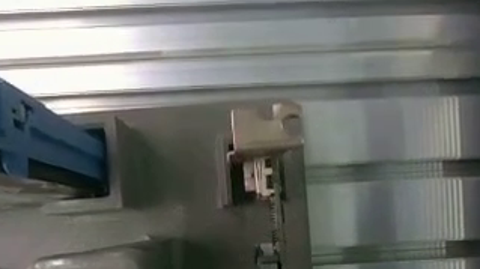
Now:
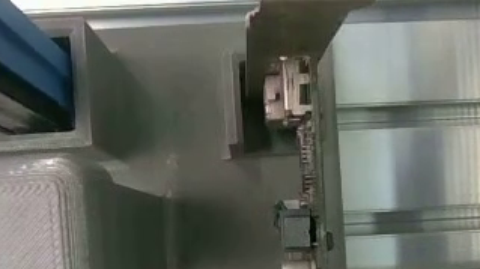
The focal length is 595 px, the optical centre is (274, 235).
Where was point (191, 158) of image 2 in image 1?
[197, 207]
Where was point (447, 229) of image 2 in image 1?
[399, 259]
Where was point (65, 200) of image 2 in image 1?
out of view
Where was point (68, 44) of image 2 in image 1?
[103, 134]
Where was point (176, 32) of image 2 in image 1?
[185, 109]
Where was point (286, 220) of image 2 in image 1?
[261, 264]
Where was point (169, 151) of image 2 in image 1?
[179, 201]
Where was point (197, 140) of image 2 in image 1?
[202, 193]
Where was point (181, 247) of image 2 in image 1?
out of view
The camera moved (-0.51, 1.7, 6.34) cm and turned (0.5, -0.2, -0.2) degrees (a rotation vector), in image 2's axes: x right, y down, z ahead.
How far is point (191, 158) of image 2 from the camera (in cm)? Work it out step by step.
In image 1: (197, 207)
Lens distortion: small
Without the rotation = (197, 207) rotated by (-0.5, 0.2, 0.2) degrees = (199, 212)
Parallax in y = 212 − 158 = 54 px
Pixels from centre = 212 − 235 = -23 px
Depth = (focal length × move down − pixels from centre × move ahead) / parallax = (595 × 1.7 − (-23) × 6.34) / 54 = (1011.5 − (-145.82)) / 54 = 1157.32 / 54 = 21.4 cm
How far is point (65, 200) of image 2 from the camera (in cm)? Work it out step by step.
In image 1: out of view, so can't triangulate
Depth ≈ 7.5 cm
